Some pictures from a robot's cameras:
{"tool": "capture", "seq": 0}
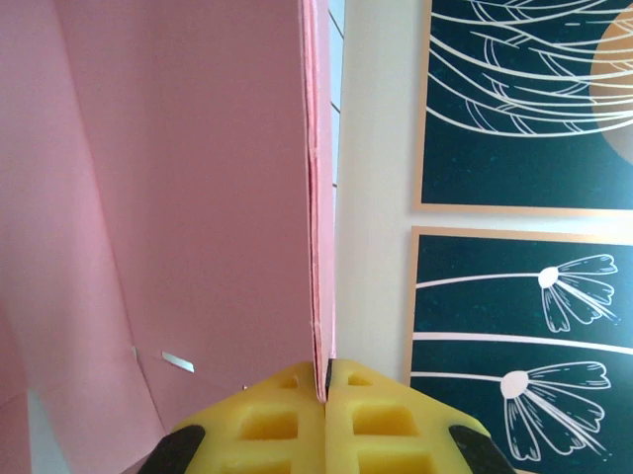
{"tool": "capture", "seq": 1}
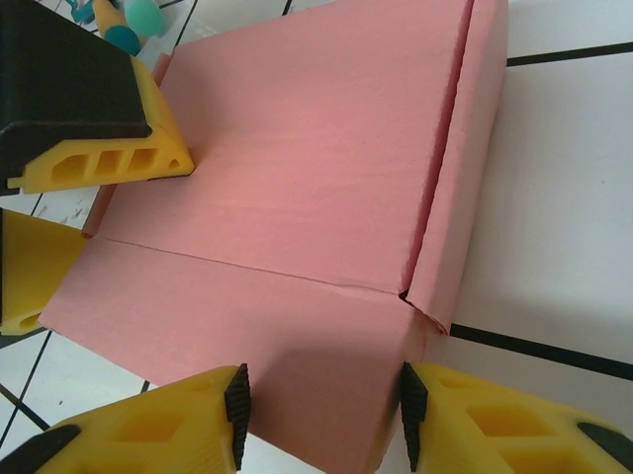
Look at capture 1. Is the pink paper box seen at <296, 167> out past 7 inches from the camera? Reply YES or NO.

NO

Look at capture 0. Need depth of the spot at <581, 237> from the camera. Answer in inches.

About 19.2 inches

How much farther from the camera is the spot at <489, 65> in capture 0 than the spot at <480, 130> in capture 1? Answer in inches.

15.8 inches

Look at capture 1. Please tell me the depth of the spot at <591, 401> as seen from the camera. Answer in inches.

About 3.9 inches

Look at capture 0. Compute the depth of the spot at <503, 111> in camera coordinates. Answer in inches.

About 20.0 inches

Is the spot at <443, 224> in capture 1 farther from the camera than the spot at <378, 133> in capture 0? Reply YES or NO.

NO

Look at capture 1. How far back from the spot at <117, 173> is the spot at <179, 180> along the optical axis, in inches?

About 1.1 inches

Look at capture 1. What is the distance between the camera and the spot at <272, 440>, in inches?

About 3.6 inches

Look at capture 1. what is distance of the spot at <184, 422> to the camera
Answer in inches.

About 2.5 inches

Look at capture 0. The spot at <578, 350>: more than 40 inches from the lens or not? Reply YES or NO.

NO

